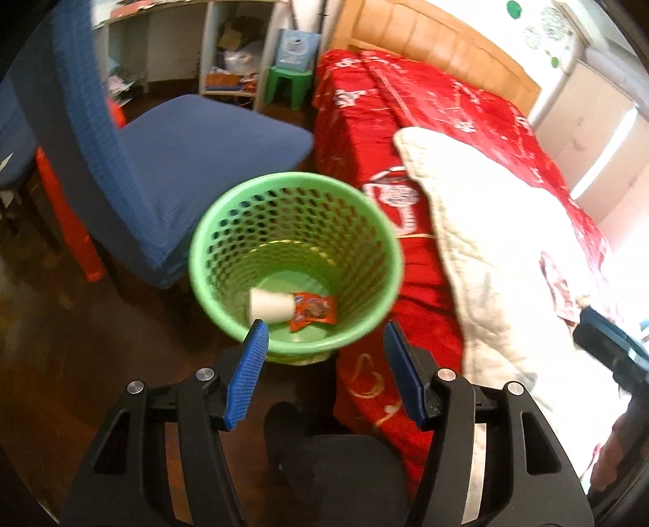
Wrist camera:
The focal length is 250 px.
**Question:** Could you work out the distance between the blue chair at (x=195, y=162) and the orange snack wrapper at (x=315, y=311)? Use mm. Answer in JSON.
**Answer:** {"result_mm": 351}

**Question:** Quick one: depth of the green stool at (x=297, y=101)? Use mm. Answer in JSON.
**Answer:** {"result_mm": 1385}

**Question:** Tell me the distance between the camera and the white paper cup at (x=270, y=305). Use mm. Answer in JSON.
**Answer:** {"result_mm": 439}

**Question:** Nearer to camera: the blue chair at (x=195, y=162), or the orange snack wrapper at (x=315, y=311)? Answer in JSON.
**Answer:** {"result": "blue chair"}

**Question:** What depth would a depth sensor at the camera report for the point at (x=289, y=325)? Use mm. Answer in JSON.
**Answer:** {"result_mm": 467}

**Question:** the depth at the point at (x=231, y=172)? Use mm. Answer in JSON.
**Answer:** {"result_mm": 364}

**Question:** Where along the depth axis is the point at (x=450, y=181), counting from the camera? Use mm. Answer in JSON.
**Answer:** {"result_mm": 358}

